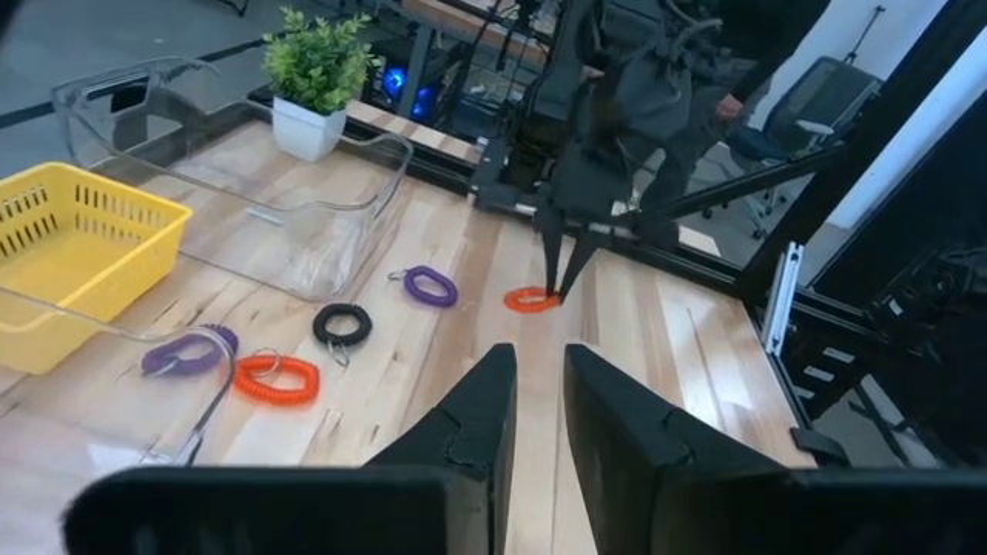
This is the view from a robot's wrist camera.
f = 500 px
Operator: A gripper sweeps horizontally across the image from the right edge to the left edge. Which does it pass first, the orange-red spring keychain at column 258, row 364 or the purple spring keychain at column 443, row 301?
Robot: the purple spring keychain
Operator: With x set to the orange-red spring keychain at column 258, row 364's center column, would img[:, :x] contain the purple spring keychain at column 443, row 301's center?
Robot: no
